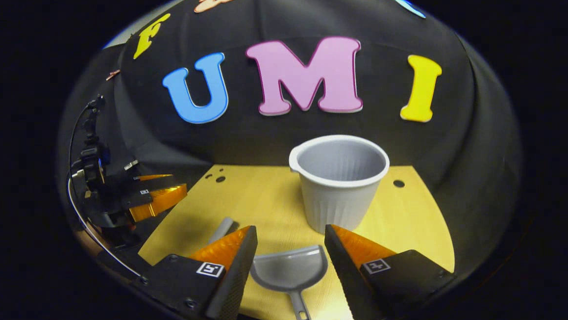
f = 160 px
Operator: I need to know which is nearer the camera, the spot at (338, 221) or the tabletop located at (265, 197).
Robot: spot at (338, 221)
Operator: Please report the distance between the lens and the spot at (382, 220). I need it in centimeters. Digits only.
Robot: 36.5
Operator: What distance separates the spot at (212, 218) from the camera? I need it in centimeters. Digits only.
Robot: 47.8
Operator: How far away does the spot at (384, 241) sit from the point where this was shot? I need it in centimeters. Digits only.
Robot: 30.1
